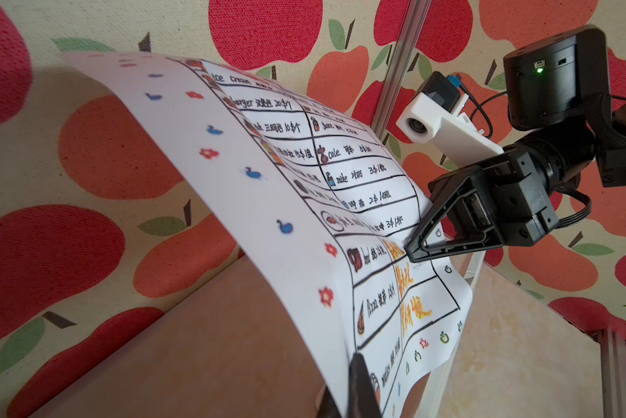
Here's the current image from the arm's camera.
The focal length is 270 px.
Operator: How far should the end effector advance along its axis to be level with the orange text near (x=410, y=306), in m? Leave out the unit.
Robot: 0.085
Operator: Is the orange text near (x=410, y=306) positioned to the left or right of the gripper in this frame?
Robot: right
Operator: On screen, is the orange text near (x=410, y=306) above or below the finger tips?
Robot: above
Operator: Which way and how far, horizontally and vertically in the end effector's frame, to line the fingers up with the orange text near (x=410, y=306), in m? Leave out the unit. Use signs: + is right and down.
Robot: (0.045, 0.058)
